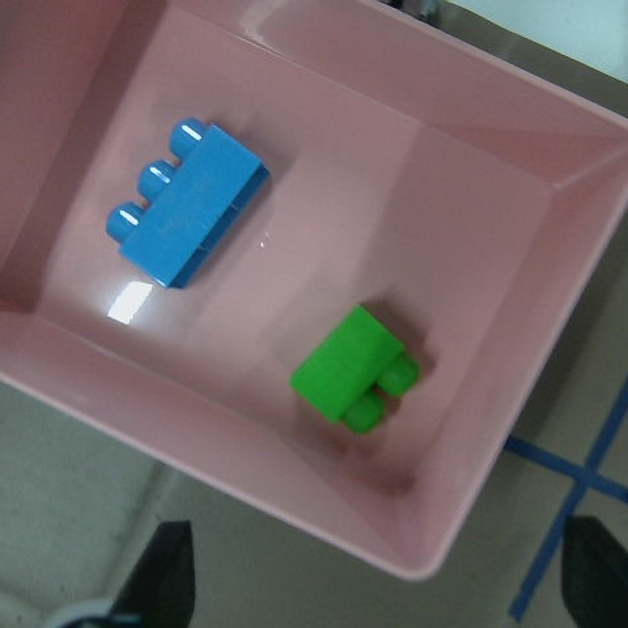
From the end effector fingertips to the glossy light blue three-stud brick at <198, 196> it is 0.249 metres.
In the pointing direction, the distance still to close between the jaws and the green two-stud brick at <360, 359> is 0.201 metres.
